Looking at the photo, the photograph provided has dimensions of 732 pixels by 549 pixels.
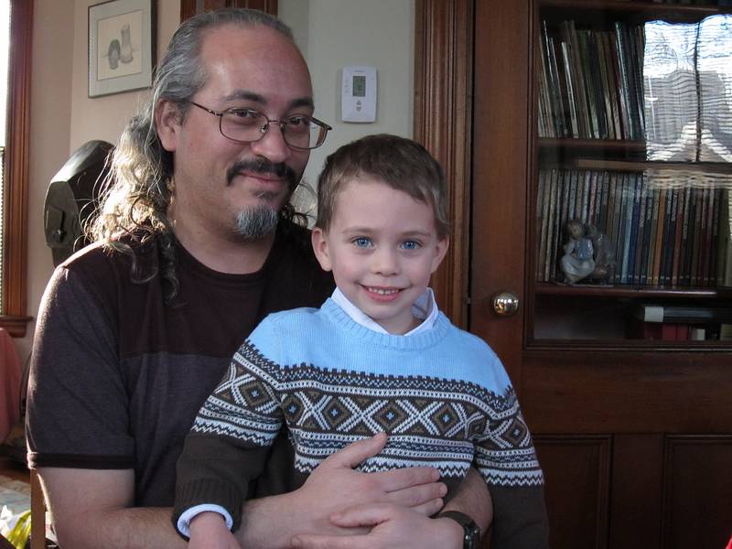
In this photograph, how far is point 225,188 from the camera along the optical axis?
4.85ft

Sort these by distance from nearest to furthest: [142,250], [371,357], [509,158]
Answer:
[371,357], [142,250], [509,158]

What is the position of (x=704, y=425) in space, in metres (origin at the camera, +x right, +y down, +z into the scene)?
(0.96, 0.43, 2.45)

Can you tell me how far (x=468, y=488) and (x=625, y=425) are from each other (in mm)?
1271

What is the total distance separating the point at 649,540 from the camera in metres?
2.46

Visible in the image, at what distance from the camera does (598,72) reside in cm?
244

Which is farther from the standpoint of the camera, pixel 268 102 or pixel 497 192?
pixel 497 192

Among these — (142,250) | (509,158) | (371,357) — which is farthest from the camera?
(509,158)

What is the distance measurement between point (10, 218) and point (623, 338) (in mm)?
3477

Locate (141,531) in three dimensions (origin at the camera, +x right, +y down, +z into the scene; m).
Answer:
(-0.32, 0.37, 1.23)

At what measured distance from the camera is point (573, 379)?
95.8 inches

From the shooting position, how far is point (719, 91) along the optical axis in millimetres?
2471

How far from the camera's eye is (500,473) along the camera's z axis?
4.36ft

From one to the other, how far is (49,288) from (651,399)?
67.6 inches

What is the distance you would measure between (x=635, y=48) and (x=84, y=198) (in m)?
2.19

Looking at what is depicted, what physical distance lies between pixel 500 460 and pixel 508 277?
3.83 ft

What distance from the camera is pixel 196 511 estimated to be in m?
1.12

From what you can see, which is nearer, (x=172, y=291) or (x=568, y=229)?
(x=172, y=291)

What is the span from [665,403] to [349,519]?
153cm

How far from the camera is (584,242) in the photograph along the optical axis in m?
2.46

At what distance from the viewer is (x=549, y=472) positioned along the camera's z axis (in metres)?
2.44

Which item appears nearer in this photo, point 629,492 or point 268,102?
point 268,102

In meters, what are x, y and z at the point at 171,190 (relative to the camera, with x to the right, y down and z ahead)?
(-0.37, -0.16, 1.64)
